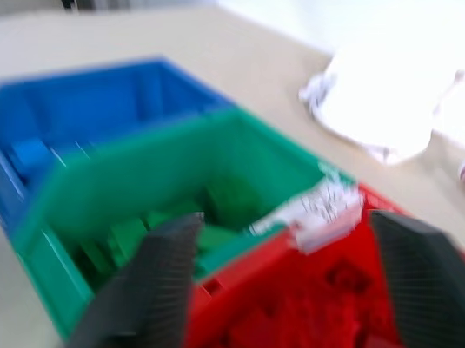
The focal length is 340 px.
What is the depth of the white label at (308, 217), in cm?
20.0
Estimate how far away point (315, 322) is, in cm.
18.3
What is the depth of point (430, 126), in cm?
45.0
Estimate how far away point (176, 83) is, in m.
0.329
